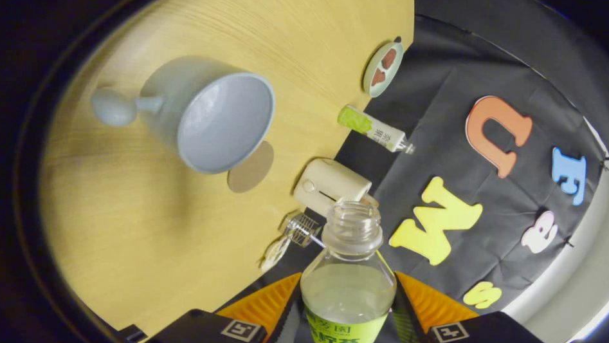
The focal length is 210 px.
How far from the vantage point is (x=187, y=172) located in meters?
0.22

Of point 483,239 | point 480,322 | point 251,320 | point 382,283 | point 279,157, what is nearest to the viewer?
point 480,322

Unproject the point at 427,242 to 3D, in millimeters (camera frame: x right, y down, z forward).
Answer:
(456, 305, 639)

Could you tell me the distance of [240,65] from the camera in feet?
0.63

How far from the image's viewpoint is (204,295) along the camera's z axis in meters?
0.36

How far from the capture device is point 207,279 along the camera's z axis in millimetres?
348

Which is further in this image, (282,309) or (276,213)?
(276,213)

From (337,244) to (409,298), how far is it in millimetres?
58

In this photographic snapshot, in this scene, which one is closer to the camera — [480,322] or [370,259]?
[480,322]

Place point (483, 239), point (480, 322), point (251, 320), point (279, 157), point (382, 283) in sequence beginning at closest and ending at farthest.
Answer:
point (480, 322) → point (251, 320) → point (382, 283) → point (279, 157) → point (483, 239)

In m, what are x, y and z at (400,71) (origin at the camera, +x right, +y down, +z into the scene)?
(0.315, -0.428, 0.606)

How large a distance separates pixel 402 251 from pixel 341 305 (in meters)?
0.74

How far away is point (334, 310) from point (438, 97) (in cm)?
76.5

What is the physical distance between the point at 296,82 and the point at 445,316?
35.6 cm

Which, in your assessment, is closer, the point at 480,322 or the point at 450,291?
the point at 480,322

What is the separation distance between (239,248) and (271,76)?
15.92 inches

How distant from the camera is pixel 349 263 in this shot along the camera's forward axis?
0.334 feet

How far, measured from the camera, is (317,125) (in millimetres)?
461

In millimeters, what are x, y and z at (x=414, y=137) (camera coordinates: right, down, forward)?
(364, -143, 625)

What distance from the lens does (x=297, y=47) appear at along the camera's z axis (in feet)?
0.80

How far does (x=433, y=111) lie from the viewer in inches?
23.15

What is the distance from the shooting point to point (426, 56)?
554 millimetres

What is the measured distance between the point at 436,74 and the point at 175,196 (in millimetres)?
826
